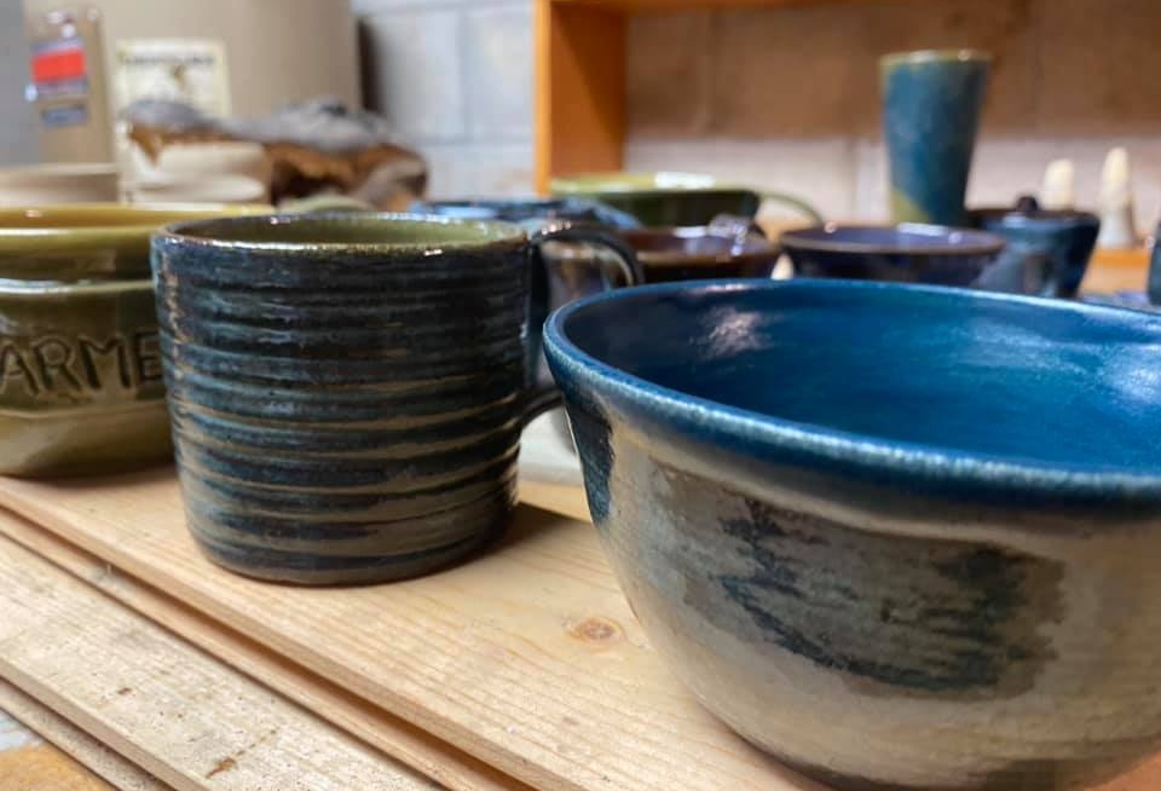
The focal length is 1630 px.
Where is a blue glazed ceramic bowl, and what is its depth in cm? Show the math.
Pixel: (893, 252)
Opposite edges: (784, 247), (997, 254)
Size in the image = sqrt((997 - 784)**2 + (254 - 247)**2) = 213 px
Physical size ~ 12.0 cm
Distance = focal length * physical size / size in the image = 1630 * 12.0 / 213 = 91.8 cm
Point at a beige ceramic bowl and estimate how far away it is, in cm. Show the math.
Pixel: (197, 190)
Opposite edges: (125, 190), (265, 189)
Size in the image = sqrt((265 - 125)**2 + (190 - 189)**2) = 140 px
Physical size ~ 11.5 cm
Distance = focal length * physical size / size in the image = 1630 * 11.5 / 140 = 133.9 cm
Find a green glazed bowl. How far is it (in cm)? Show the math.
Pixel: (675, 196)
Opposite edges: (552, 186), (820, 215)
Size in the image = sqrt((820 - 552)**2 + (215 - 186)**2) = 270 px
Physical size ~ 19.4 cm
Distance = focal length * physical size / size in the image = 1630 * 19.4 / 270 = 117.1 cm
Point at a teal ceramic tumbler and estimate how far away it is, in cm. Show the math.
Pixel: (931, 130)
Opposite edges: (924, 221), (939, 50)
Size in the image = sqrt((939 - 924)**2 + (221 - 50)**2) = 172 px
Physical size ~ 13.6 cm
Distance = focal length * physical size / size in the image = 1630 * 13.6 / 172 = 128.9 cm
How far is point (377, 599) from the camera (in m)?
0.737
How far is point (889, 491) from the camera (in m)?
0.561
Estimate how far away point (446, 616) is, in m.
0.726
